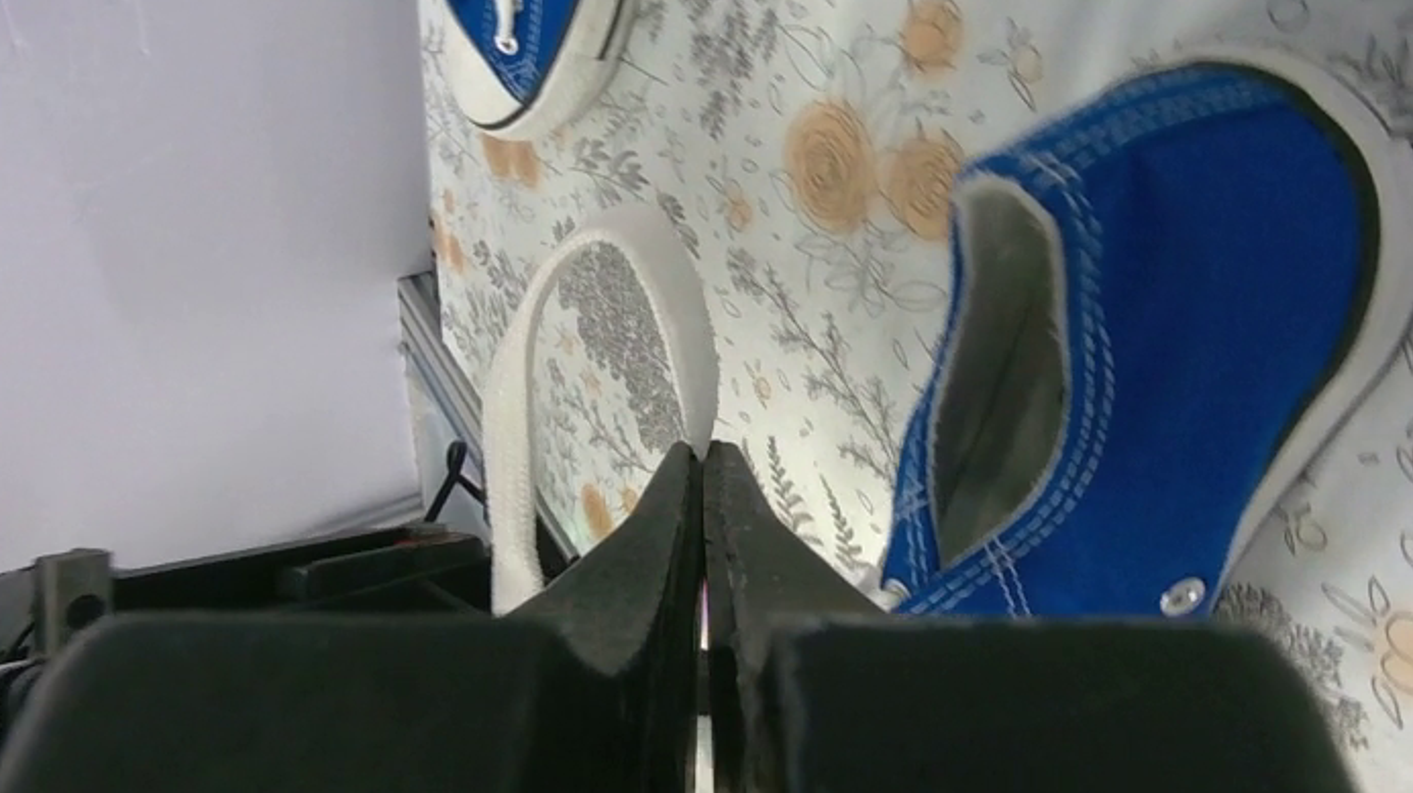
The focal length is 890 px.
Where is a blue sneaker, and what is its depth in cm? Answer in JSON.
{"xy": [1191, 235], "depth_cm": 12.0}
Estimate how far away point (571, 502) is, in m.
0.542
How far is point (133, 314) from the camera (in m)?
0.659
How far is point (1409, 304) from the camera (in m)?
0.136
